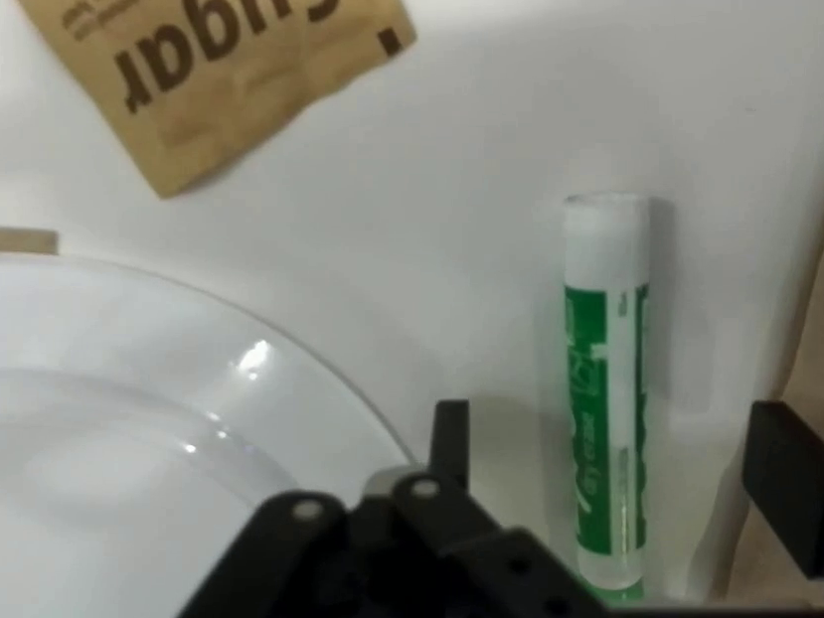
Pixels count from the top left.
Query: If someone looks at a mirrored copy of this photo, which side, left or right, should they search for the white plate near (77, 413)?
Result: Right.
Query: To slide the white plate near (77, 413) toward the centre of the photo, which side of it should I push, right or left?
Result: Left.
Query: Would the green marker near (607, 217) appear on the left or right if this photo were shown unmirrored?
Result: Right.
